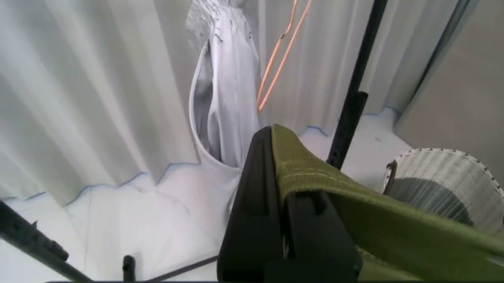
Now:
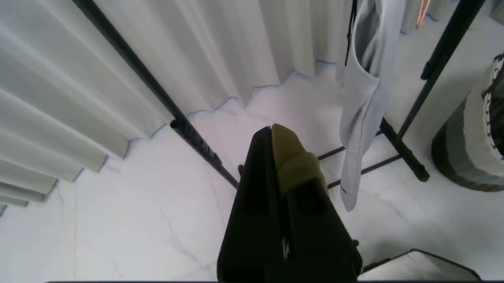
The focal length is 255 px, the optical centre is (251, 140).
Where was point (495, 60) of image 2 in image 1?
[387, 168]
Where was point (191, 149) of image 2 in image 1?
[75, 230]
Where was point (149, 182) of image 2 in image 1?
out of view
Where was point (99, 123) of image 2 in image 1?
out of view
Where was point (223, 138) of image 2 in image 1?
[119, 220]
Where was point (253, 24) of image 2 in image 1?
[170, 100]
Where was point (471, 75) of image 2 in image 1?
[382, 178]
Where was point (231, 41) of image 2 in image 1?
[145, 112]
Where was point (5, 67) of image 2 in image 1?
out of view
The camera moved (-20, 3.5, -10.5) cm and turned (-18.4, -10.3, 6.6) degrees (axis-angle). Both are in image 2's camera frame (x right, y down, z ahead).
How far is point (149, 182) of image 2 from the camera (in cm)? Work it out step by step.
In image 1: out of view, so can't triangulate
Estimated depth ≈ 137.5 cm
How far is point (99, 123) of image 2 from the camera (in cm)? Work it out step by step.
In image 1: out of view, so can't triangulate
Estimated depth ≈ 129.5 cm
